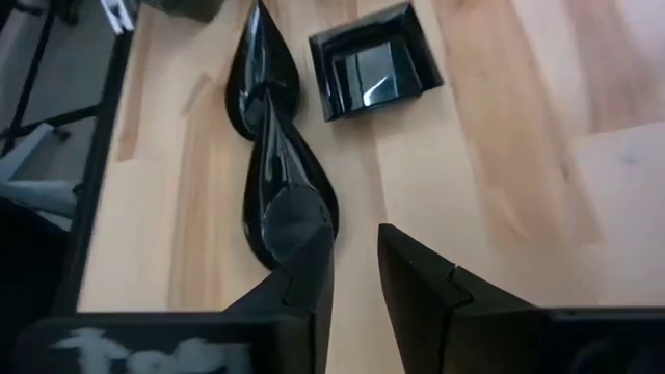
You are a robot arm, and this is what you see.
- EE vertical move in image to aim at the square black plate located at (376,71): up
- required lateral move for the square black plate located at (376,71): right
